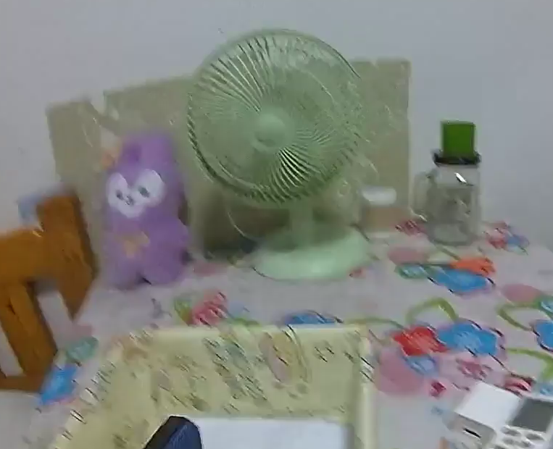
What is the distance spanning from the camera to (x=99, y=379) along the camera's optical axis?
11.32 inches

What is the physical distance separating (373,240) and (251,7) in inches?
16.55

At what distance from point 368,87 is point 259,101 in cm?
27.7

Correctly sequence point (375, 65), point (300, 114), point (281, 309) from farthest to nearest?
point (375, 65)
point (281, 309)
point (300, 114)

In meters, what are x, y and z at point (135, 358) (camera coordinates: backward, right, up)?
(-0.333, -0.117, -0.101)

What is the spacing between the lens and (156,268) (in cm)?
63.4

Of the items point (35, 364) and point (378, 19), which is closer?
point (378, 19)

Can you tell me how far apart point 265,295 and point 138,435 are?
288 mm

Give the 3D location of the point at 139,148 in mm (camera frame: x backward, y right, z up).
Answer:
(-663, -214, 120)

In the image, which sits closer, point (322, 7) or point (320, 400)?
point (320, 400)

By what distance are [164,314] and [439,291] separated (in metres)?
0.352

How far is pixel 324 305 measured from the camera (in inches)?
20.65

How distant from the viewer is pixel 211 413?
34.7 cm

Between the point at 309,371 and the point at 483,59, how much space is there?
63.4cm

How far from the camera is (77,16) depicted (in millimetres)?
610

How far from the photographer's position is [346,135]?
497 mm

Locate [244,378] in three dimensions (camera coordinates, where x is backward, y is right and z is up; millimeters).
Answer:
(-330, -28, -117)

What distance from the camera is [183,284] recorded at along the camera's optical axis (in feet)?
2.084

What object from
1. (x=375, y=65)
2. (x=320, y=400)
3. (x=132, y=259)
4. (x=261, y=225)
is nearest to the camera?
(x=320, y=400)

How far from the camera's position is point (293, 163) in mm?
504

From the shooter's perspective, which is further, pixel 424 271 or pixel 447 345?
pixel 424 271

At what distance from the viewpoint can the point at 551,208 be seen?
786 millimetres

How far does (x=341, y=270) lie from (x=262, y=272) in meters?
0.113
